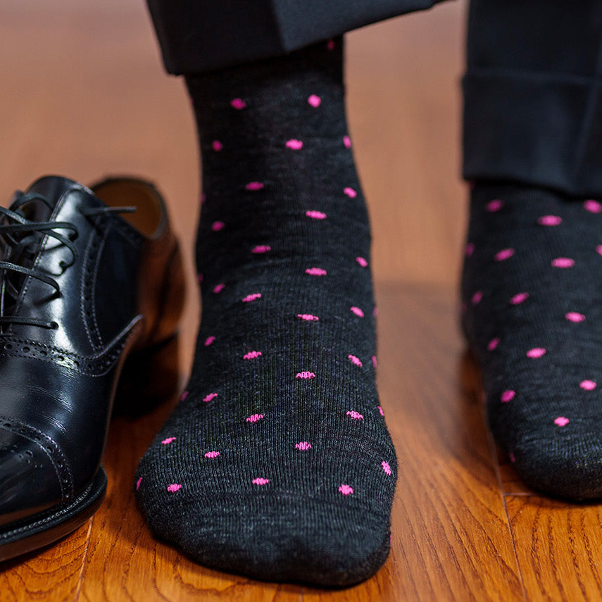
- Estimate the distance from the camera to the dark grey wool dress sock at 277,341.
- ~65.7 centimeters
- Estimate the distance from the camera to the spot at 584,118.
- ~76.8 centimeters
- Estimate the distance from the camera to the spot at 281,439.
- ~61.5 centimeters
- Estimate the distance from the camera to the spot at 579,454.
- ~63.7 centimeters
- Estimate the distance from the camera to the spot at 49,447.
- ~58.5 centimeters
